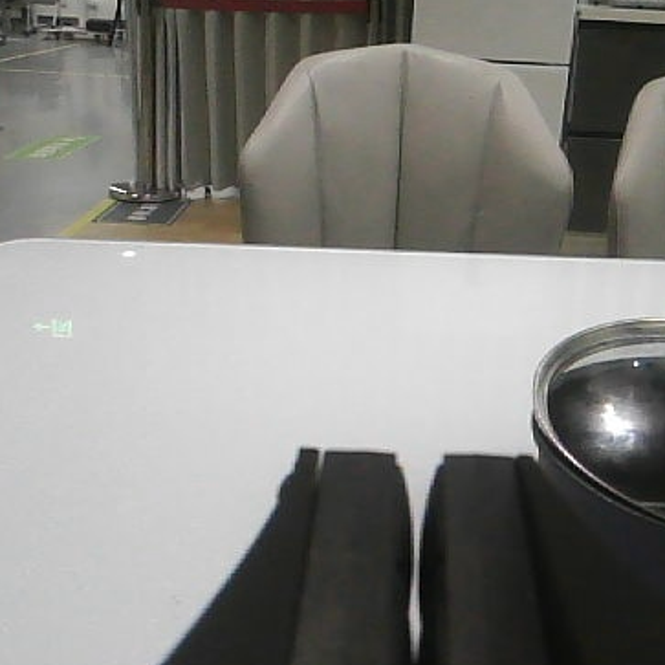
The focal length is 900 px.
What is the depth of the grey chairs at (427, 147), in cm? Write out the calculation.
Real span ≈ 44.7 cm
Endpoints: (245, 141), (562, 153)
Span in the image = √((562 - 245)² + (153 - 141)²) = 317 px
Distance = focal length × real span / span in the image = 900 × 44.7 / 317 = 126.9 cm
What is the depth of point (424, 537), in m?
0.10
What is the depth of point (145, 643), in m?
0.37
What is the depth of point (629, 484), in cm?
34.6
